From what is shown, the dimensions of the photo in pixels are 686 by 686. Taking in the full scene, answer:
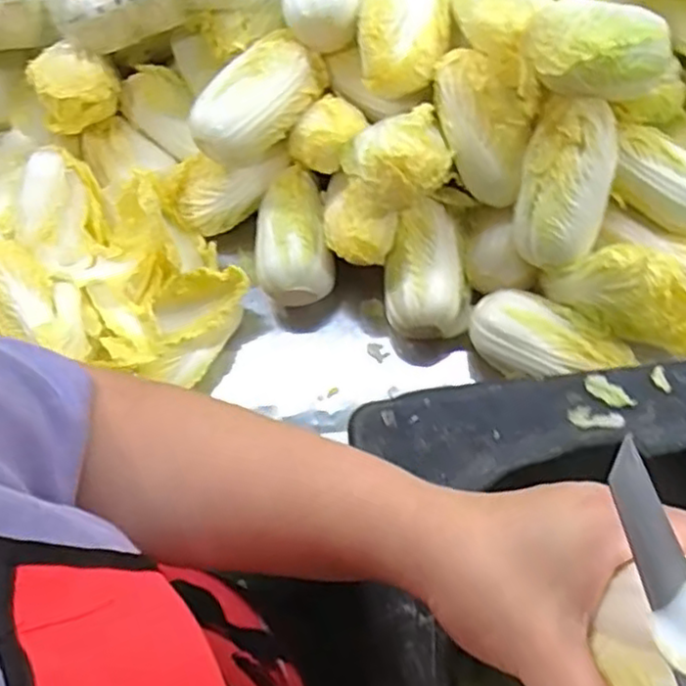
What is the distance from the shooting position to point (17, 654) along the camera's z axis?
7.65 inches

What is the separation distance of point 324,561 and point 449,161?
37.0 centimetres

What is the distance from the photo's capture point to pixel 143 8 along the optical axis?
1.984ft

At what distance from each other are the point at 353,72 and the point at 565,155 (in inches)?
8.86

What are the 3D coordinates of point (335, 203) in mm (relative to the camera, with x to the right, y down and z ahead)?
(-7, -126, 617)

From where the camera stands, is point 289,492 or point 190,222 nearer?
point 289,492

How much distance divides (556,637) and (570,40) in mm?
414

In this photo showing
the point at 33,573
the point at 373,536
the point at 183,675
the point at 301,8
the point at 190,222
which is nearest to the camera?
the point at 33,573

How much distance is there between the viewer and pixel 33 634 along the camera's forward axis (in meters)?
0.195

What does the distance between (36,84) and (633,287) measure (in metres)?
0.549

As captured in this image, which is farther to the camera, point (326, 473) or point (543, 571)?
point (326, 473)

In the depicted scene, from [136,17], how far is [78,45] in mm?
64

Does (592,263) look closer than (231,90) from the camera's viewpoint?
Yes

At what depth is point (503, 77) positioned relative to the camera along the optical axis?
541 millimetres

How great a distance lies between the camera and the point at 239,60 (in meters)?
0.614

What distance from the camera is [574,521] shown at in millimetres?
265

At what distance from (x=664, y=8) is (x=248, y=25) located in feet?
1.259

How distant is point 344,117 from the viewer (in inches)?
22.97

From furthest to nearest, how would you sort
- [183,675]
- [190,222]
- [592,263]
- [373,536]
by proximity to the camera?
[190,222], [592,263], [373,536], [183,675]

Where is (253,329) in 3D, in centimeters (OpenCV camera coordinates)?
(-8.4, -1.3, 65.4)

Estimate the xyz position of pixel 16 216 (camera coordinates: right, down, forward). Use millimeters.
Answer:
(-295, -115, 631)

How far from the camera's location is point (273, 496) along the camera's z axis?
11.84 inches

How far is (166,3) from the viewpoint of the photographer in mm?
601
